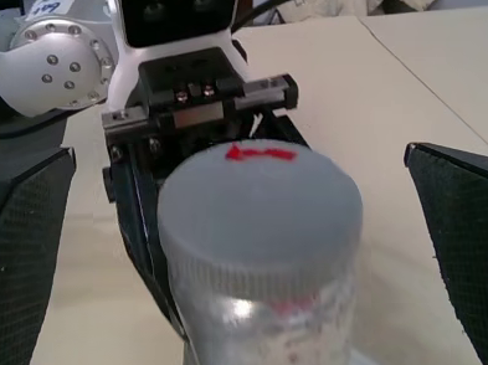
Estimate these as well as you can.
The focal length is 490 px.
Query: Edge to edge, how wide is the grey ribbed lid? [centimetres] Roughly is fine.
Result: 5
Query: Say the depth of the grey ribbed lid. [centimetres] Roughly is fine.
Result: 11
